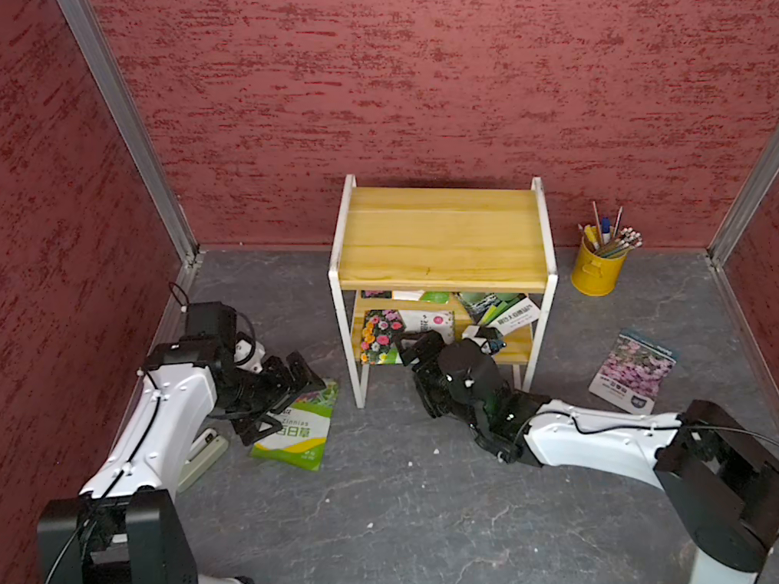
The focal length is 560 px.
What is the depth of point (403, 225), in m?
0.800
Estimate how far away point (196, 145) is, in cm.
107.0
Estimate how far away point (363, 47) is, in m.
0.913
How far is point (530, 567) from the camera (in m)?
0.824
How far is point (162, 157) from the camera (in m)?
1.088
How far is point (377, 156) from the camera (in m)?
1.083
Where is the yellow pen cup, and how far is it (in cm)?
(599, 268), 108.8 cm
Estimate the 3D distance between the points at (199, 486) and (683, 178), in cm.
106.7
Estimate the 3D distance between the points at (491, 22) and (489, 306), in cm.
45.3
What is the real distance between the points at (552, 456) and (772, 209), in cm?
79.3
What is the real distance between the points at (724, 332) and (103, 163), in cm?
119.8
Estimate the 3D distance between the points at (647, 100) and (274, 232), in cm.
80.1
